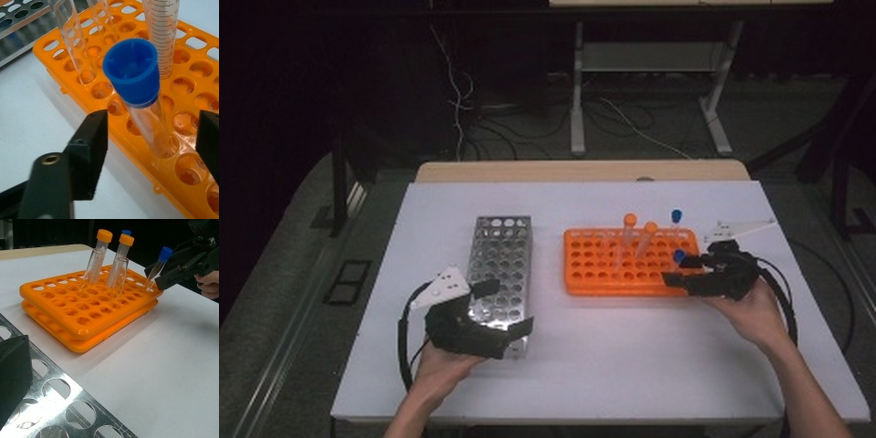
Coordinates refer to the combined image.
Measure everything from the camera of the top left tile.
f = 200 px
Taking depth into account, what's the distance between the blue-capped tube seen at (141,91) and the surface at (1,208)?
56 millimeters
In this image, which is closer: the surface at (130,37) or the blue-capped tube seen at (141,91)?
The blue-capped tube seen at (141,91)
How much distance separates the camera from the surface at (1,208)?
65 millimeters
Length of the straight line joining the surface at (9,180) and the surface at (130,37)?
175 millimeters
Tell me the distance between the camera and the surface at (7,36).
280 millimeters
